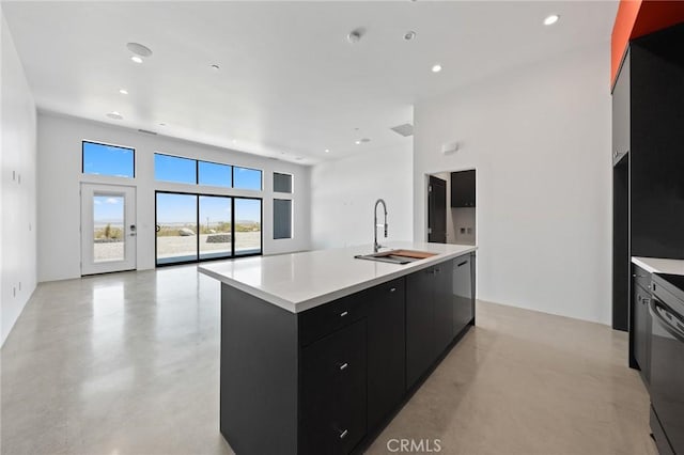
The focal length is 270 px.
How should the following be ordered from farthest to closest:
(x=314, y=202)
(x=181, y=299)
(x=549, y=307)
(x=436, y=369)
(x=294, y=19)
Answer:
1. (x=314, y=202)
2. (x=181, y=299)
3. (x=549, y=307)
4. (x=294, y=19)
5. (x=436, y=369)

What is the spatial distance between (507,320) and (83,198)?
7.98m

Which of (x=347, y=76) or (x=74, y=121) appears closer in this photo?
(x=347, y=76)

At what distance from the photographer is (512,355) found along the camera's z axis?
2.44 meters

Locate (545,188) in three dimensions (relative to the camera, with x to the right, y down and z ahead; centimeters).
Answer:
(262, -50, 348)

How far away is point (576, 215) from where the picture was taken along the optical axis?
3.27 metres

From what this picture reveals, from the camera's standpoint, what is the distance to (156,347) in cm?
260

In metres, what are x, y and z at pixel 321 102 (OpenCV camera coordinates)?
(-0.36, -2.19, 4.72)

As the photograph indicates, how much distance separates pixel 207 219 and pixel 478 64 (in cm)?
716

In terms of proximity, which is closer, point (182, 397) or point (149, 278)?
point (182, 397)

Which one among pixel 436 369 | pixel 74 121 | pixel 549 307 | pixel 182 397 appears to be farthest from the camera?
pixel 74 121

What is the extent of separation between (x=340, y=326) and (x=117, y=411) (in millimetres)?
1668

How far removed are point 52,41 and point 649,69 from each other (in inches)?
229

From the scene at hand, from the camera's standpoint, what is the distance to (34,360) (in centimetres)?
231

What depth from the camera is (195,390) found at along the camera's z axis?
6.45ft

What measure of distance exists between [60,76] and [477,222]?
634 cm

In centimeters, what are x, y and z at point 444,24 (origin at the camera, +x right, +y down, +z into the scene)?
(106, -211, 280)

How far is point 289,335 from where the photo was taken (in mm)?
1110

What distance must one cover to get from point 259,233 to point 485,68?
7.38 m

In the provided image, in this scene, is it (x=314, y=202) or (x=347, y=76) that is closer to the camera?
(x=347, y=76)

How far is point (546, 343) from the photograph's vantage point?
8.79 ft

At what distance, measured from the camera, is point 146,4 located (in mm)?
2541

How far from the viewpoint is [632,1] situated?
6.97ft
